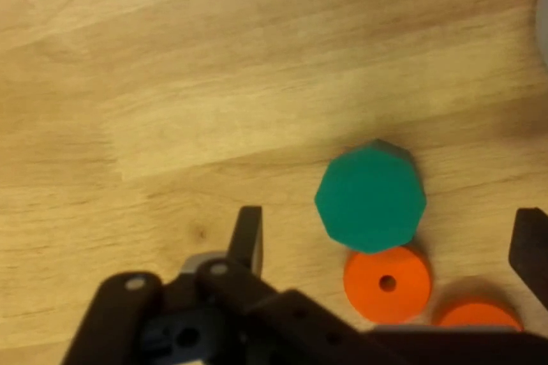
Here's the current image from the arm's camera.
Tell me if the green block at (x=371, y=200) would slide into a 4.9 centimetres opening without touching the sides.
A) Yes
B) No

A)

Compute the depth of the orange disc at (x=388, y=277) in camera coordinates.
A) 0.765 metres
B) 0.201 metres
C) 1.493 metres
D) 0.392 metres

B)

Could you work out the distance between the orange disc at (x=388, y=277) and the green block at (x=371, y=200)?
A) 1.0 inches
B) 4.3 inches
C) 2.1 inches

C)

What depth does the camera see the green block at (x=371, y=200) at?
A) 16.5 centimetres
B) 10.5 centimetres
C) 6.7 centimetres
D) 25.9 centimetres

A)

